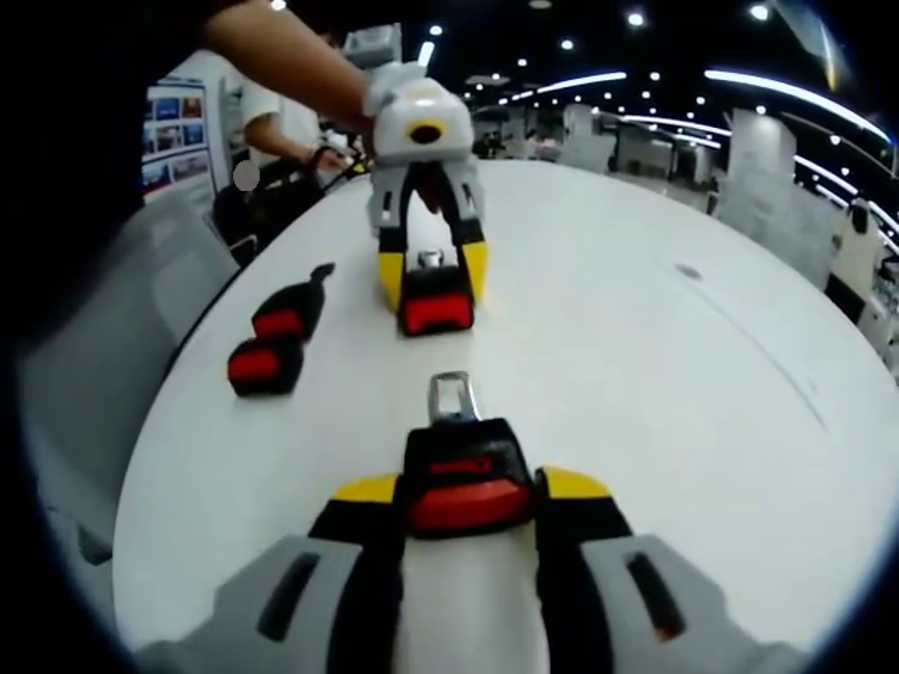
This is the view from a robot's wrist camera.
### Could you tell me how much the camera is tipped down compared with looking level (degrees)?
about 38°

